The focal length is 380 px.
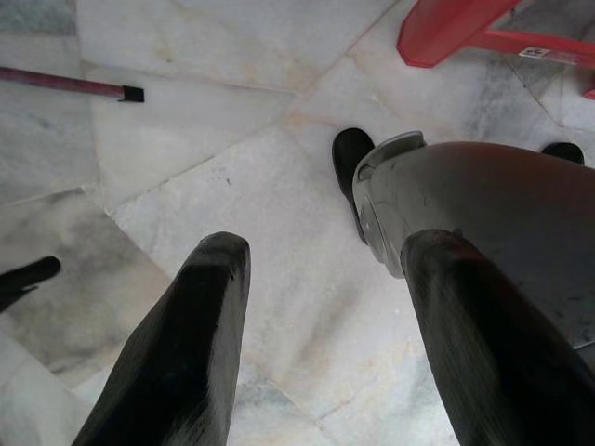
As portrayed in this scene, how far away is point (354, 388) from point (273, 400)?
14.7cm

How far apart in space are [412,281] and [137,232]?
0.62 metres

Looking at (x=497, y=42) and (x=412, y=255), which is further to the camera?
(x=497, y=42)

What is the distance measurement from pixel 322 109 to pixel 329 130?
0.115 ft

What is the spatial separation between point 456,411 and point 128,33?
0.67 meters

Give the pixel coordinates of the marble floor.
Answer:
(233, 186)

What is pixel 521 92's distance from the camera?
57.6 cm

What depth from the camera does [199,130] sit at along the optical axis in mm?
603

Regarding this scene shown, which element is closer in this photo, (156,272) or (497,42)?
(497,42)

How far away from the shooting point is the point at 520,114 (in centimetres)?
58.2

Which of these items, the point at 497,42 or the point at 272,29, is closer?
the point at 497,42

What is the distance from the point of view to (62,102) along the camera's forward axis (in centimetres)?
60.0

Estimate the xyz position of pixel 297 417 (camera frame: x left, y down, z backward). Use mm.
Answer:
(9, 356, -684)

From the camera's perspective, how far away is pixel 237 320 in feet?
0.28

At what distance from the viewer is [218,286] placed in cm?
7.1

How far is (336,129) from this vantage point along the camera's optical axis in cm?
59.7

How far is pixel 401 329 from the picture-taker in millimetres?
644

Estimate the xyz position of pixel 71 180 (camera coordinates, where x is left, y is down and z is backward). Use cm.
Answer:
(38.4, -6.9, -62.4)
